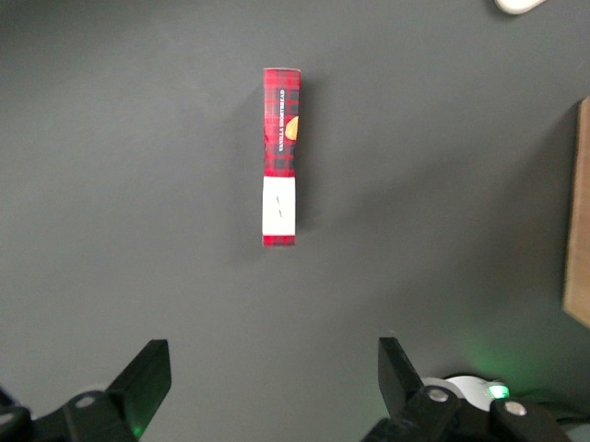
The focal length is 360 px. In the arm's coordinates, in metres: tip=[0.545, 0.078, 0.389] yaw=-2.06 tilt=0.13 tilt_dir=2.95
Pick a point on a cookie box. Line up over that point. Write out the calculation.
Cookie box: at (279, 156)
Where the gripper would land: (277, 202)
Error right in the picture ≈ 0.004 m
Error up in the picture ≈ 0.056 m
Picture right, in the arm's axes = (cos(yaw), sin(yaw)) = (cos(-2.06), sin(-2.06)) = (-0.470, -0.883)
Picture up, in the arm's axes = (-sin(yaw), cos(yaw)) = (0.883, -0.470)
Move = error right × picture right + error up × picture up = 0.004 × (-0.470, -0.883) + 0.056 × (0.883, -0.470) = (0.048, -0.030) m
Goal = tip + move = (0.545, 0.078) + (0.048, -0.030) = (0.593, 0.048) m
Length of the move = √(0.048² + (-0.030)²) = 0.057 m
Lined up to begin with (within 0.02 m)? 0.057 ≥ 0.02, so no
